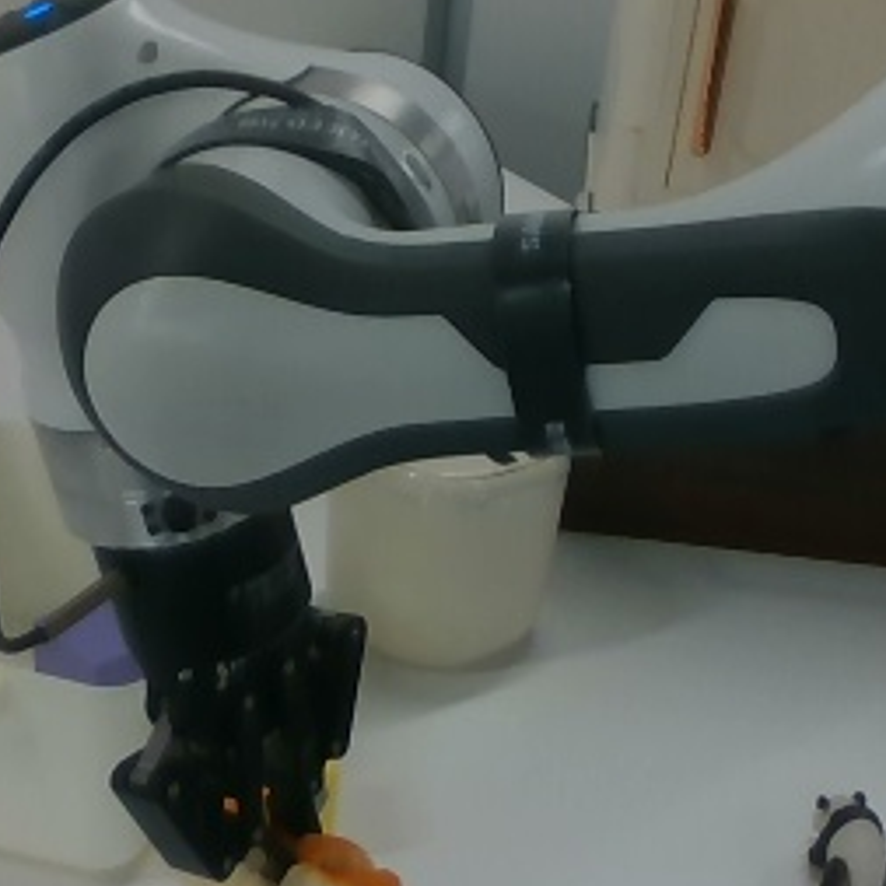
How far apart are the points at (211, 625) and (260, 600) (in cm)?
2.0
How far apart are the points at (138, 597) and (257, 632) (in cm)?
4.5
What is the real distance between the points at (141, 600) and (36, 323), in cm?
11.3
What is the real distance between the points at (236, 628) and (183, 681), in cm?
3.2
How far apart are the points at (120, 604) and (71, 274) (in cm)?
19.5
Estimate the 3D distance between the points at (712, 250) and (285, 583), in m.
0.269
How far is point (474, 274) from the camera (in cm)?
56.6
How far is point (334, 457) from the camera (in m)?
0.602
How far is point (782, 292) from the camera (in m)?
0.550
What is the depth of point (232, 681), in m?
0.802
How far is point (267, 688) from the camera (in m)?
0.818
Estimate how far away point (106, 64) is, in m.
0.665
